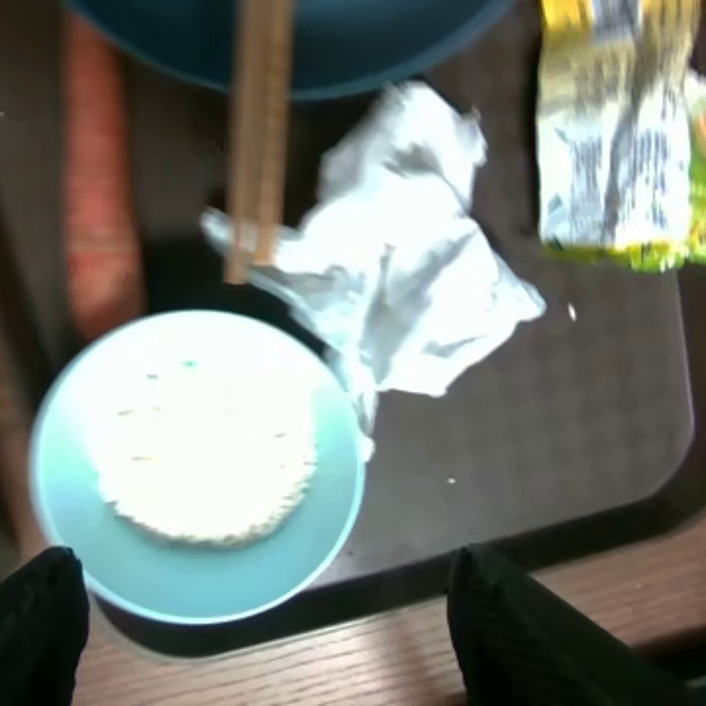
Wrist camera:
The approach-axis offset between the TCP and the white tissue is 15 centimetres.
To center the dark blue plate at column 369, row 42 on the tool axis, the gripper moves 4 centimetres right and 7 centimetres up.
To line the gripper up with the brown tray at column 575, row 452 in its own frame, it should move 14 centimetres right and 9 centimetres down.
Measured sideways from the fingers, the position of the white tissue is 5 centimetres right.
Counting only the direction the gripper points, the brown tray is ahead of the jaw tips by 17 centimetres.
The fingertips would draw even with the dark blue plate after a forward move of 19 centimetres.
